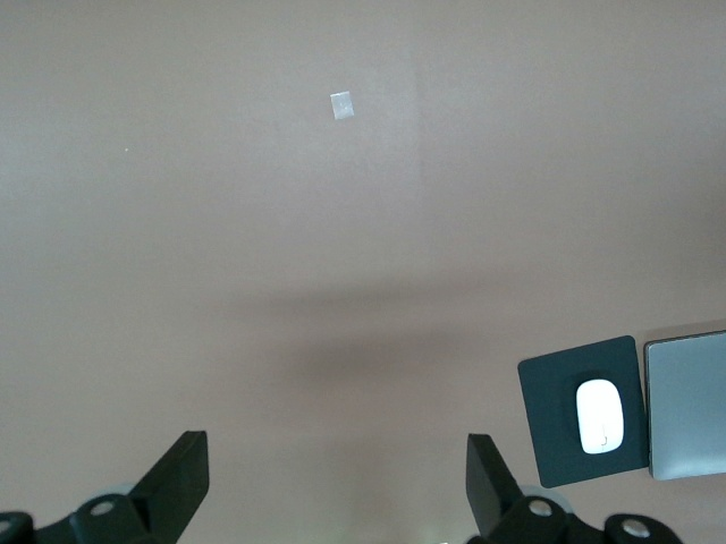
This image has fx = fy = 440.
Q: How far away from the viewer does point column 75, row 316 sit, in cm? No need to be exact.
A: Roughly 60 cm.
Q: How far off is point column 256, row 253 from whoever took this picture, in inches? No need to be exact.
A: I'd say 23 in.
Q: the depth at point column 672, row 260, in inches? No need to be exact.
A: Approximately 22 in.
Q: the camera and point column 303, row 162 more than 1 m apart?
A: no
